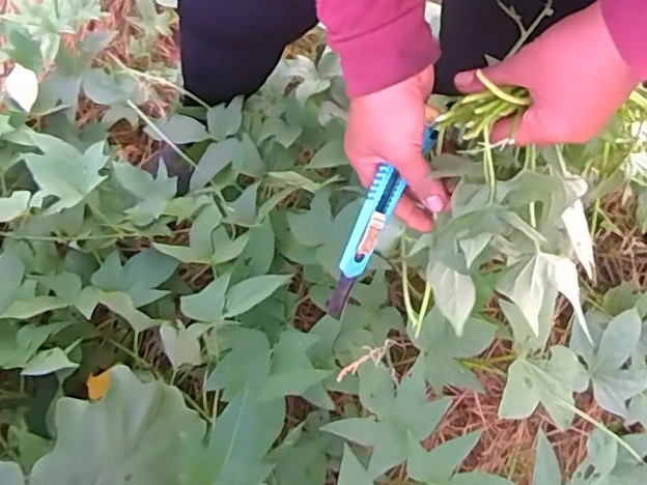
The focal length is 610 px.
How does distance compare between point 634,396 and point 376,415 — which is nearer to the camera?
point 376,415

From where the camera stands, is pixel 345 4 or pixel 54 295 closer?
pixel 345 4

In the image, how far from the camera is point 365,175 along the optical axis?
0.48m

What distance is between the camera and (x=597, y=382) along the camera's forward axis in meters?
0.79

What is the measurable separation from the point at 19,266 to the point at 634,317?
0.82 metres

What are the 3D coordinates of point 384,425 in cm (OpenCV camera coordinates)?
(7.3, 21.9, 72.5)

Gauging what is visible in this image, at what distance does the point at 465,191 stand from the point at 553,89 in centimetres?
9.0

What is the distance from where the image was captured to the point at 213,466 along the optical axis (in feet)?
1.86

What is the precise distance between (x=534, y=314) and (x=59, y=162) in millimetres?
599

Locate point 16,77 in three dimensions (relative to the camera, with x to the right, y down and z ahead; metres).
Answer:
(-0.413, -0.222, 0.813)

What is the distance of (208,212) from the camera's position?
0.79 m

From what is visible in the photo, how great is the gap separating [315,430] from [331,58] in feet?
1.65

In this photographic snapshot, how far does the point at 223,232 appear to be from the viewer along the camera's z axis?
0.77m

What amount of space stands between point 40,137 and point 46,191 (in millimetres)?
101

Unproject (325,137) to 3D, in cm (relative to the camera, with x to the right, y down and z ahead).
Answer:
(0.2, -14.4, 82.6)

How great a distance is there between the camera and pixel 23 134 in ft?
2.56

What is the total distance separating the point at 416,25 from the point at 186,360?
0.50m

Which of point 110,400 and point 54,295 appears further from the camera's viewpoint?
point 54,295

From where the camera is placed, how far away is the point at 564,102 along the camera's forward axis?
40.2cm

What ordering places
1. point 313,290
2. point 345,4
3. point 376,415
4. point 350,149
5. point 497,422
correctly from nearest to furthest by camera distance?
point 345,4 → point 350,149 → point 376,415 → point 313,290 → point 497,422

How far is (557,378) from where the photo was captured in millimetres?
747

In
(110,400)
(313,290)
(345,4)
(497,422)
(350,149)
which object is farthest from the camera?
(497,422)

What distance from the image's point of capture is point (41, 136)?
2.603 feet
